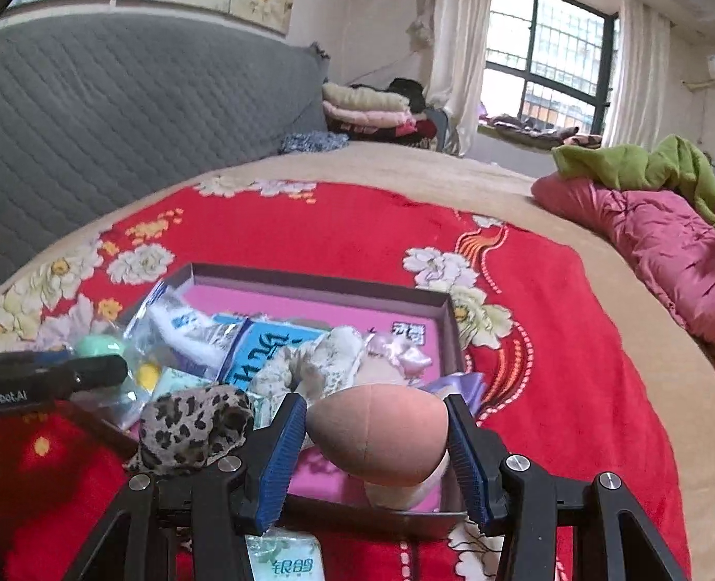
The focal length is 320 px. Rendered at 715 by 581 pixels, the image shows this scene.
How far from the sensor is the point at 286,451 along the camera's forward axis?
86 millimetres

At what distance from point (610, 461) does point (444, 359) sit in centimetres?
17.6

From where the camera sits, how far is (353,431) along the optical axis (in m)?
0.100

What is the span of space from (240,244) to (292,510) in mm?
382

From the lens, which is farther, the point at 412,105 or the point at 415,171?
the point at 412,105

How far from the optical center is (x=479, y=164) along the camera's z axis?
1.466m

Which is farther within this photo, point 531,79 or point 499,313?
point 531,79

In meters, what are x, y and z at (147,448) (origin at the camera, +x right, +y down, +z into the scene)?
(-0.083, 0.058, 0.094)

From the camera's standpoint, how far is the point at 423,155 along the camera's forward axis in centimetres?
146.0

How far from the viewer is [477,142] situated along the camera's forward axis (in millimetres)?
2424

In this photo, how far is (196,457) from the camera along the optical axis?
0.103 metres

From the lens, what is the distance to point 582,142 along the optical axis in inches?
82.98

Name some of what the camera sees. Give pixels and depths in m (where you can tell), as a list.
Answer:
- pink egg-shaped sponge (375, 443): 0.097 m
- pink quilt (694, 278)
- leopard scrunchie (193, 427): 0.104 m
- grey padded headboard (94, 117)

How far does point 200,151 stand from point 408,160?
31.72 inches

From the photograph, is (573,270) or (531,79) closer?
(573,270)

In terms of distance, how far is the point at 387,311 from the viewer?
332 mm

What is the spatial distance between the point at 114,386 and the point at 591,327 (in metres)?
0.482

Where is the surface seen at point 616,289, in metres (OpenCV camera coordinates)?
(0.485, -0.014, 0.464)
